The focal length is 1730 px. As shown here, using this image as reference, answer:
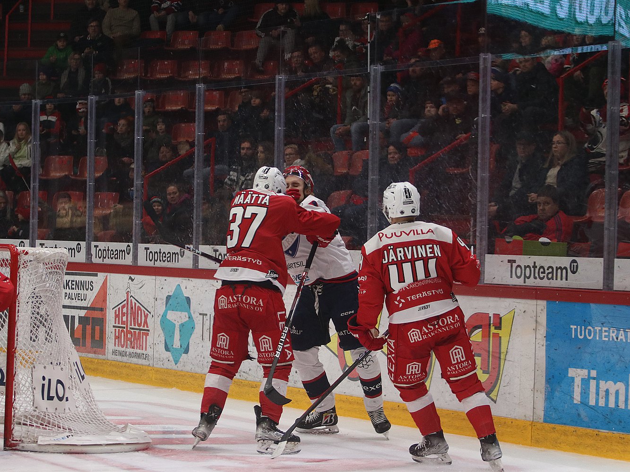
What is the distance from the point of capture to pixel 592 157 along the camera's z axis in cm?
1041

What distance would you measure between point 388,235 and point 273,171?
3.36 ft

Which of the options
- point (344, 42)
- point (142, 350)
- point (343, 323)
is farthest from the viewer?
point (142, 350)

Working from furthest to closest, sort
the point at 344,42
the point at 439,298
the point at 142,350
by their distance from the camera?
the point at 142,350
the point at 344,42
the point at 439,298

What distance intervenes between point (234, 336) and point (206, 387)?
33 cm

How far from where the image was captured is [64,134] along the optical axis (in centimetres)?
1713

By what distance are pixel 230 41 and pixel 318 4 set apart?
466 cm

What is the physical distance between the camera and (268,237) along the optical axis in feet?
32.3

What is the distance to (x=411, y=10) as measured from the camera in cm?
1212

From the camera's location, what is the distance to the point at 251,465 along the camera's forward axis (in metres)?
8.87

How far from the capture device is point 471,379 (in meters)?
9.00

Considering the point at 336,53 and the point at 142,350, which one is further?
the point at 142,350

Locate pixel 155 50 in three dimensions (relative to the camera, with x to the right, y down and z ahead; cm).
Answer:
(-144, -167, 1560)

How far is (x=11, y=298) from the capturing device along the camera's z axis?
30.0 ft

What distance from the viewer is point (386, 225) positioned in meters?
12.5

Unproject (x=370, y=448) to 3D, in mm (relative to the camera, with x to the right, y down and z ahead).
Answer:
(328, 1253, 10189)

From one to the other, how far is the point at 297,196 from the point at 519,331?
163 centimetres

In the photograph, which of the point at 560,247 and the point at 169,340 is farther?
the point at 169,340

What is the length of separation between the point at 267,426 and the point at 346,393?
296 cm

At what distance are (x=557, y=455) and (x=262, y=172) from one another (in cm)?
237

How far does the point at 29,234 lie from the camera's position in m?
17.7

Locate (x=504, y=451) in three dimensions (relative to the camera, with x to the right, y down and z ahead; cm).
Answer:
(111, 126, 1011)

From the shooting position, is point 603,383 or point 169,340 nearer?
point 603,383
